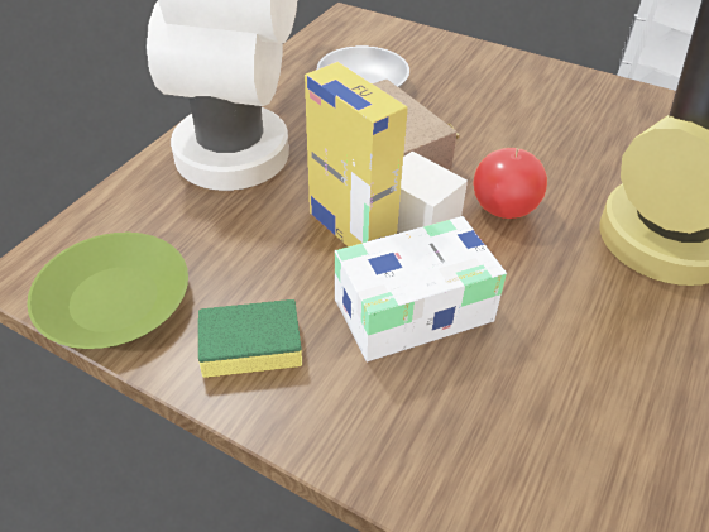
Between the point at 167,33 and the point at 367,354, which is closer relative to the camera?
the point at 367,354

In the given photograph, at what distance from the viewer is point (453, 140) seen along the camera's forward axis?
0.789 m

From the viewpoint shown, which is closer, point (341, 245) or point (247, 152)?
point (341, 245)

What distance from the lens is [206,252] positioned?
2.347 ft

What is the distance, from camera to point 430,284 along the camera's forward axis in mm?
596

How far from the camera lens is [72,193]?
6.899 feet

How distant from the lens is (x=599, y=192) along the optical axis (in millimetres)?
795

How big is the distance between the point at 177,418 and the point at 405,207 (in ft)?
1.009

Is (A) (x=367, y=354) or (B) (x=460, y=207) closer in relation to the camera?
(A) (x=367, y=354)

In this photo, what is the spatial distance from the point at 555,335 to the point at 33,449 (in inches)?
50.65

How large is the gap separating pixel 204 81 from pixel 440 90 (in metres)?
0.373

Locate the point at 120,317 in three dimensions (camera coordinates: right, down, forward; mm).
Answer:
(-224, 50, 646)

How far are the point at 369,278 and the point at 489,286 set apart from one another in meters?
0.109

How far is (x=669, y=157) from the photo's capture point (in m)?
0.625

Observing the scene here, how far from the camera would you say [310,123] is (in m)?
0.668

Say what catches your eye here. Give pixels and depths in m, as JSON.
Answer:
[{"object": "sponge", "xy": [249, 338], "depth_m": 0.601}, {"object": "plate", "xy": [108, 290], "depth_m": 0.670}, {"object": "box", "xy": [354, 154], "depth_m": 0.630}]

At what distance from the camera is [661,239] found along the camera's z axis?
2.266 ft

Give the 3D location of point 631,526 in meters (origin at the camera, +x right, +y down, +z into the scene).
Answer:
(0.208, 0.196, 0.522)
